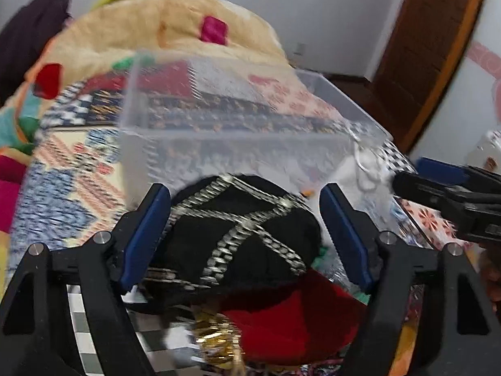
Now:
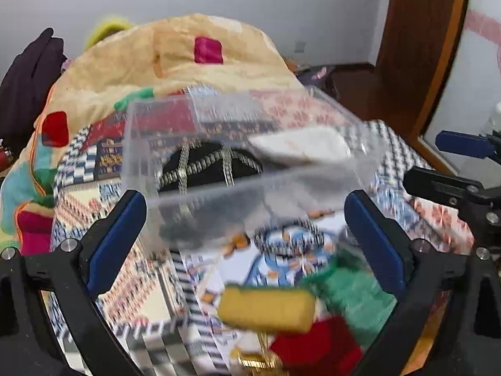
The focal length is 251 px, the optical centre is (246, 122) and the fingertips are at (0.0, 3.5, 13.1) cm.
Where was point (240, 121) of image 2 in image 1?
[238, 99]
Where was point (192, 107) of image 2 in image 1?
[192, 77]
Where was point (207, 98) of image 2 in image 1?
[208, 72]
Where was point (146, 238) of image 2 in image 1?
[131, 183]
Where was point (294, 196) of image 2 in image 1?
[288, 171]
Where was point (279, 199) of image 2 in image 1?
[273, 171]
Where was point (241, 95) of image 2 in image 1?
[241, 76]
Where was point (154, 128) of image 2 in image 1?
[153, 88]
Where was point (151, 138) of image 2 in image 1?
[149, 95]
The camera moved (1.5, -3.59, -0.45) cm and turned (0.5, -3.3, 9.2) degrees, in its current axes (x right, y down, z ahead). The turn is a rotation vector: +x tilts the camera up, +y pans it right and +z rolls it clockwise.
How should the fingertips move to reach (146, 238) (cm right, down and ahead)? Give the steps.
Match in image 1: (131, 183)
Lens distortion: too large to triangulate
Depth ~ 17.5 cm
Right of the camera ~ -8.0 cm
Down from the camera ~ 9.4 cm
From the fingertips = (right, down, depth) - fingertips = (-8.0, 9.4, 17.5) - (0.0, 3.5, 13.1) = (-8.0, 5.9, 4.4) cm
Between the fingers? no
